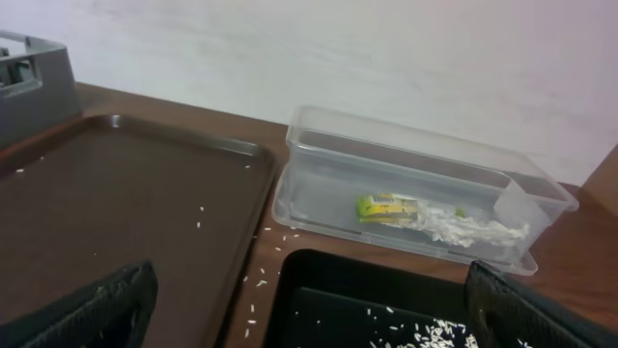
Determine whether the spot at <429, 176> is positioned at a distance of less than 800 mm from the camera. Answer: yes
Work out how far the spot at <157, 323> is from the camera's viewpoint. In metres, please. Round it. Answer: It's about 0.24 m away.
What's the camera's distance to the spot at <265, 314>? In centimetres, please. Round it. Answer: 27 cm or so.
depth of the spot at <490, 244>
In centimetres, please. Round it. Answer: Maybe 36 cm.
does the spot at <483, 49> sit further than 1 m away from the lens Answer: no
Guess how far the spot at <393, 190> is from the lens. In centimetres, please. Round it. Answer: Its depth is about 38 cm.
